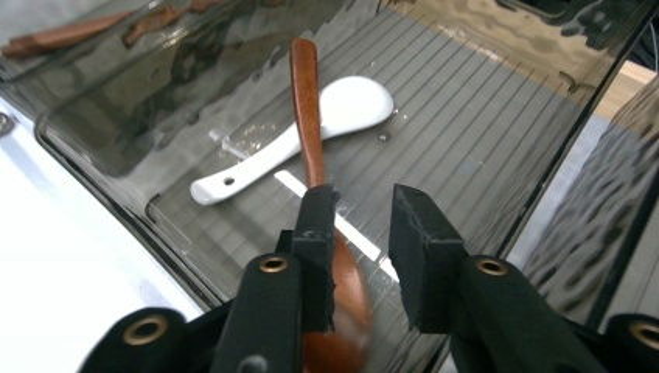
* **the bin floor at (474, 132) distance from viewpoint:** 21 centimeters.
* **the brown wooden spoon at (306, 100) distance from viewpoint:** 19 centimeters.
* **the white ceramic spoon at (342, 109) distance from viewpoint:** 20 centimeters.
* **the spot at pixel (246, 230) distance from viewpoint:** 18 centimeters.
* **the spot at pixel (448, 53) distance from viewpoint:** 25 centimeters.
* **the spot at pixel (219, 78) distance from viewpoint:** 21 centimeters.
